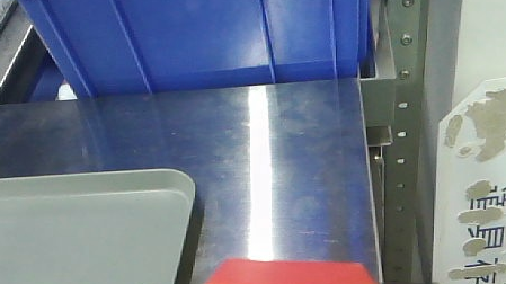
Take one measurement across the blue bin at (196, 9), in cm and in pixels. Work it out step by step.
Real span ~ 31.4 cm
Opposite edges: (25, 9), (367, 9)
Span in pixels = 367 - 25 = 342 px
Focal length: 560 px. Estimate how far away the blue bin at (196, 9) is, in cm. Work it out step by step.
Distance from the camera = focal length * real span / span in pixels = 560 * 31.4 / 342 = 51.4 cm
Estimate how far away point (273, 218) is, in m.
0.43
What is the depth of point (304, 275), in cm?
11.0
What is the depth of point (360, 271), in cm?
11.5
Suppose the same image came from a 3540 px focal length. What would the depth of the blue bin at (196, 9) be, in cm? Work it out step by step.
Distance from the camera = focal length * real span / span in pixels = 3540 * 31.4 / 342 = 325.0 cm
